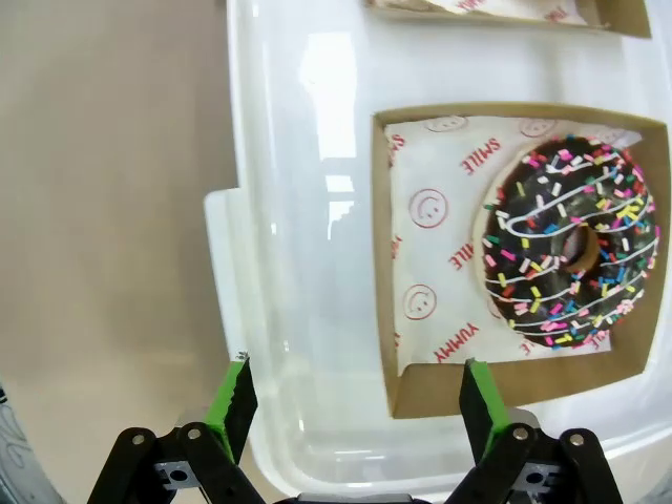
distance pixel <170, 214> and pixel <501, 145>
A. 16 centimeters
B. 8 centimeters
A.
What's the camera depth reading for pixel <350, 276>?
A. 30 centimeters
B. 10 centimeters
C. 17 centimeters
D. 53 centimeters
C.
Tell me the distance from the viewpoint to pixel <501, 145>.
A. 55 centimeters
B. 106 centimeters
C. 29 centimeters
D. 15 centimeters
D.
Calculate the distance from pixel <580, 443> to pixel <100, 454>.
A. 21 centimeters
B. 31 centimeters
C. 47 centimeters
B.
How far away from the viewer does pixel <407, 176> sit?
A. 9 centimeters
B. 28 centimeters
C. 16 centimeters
C.
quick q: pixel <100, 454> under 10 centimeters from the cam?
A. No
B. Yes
A.
